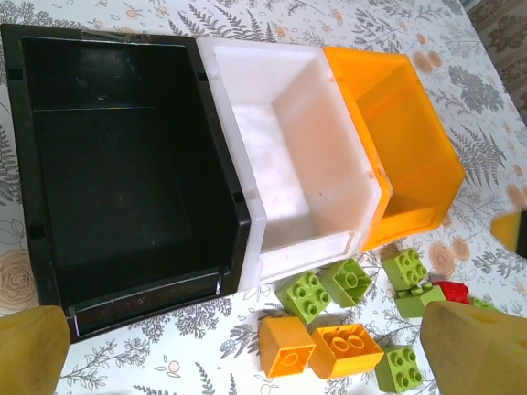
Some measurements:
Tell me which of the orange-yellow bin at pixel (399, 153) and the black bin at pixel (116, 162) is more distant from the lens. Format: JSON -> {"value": "orange-yellow bin"}
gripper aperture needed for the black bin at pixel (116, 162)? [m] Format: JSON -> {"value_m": 0.118}
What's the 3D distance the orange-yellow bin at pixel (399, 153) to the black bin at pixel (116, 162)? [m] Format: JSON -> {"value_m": 0.292}
